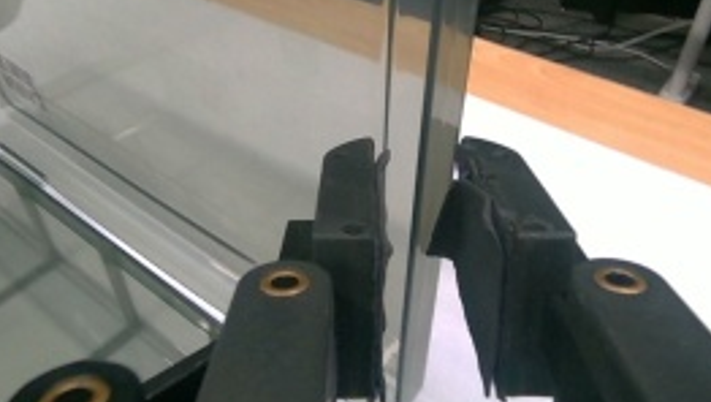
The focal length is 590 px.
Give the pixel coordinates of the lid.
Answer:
(202, 31)

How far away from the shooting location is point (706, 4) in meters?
1.29

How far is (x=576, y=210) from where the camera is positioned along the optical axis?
0.814 feet

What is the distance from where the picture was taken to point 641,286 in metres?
0.07

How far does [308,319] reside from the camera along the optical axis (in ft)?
0.21

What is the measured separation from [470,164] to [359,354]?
0.04 m

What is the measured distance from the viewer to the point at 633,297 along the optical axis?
0.218 feet

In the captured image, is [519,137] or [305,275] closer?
[305,275]

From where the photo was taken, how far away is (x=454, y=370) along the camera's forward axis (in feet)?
0.64

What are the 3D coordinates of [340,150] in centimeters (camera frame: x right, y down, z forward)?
(-0.2, -0.9, 9.9)

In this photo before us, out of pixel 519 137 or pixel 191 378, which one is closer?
pixel 191 378

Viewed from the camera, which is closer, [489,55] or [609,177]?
[609,177]

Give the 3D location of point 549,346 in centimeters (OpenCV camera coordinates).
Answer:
(2.5, 1.9, 7.8)

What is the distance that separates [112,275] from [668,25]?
1966 millimetres

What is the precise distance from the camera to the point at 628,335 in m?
0.06

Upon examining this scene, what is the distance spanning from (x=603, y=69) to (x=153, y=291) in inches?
65.66

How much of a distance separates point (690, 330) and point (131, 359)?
0.17 meters

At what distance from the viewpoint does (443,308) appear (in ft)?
0.70
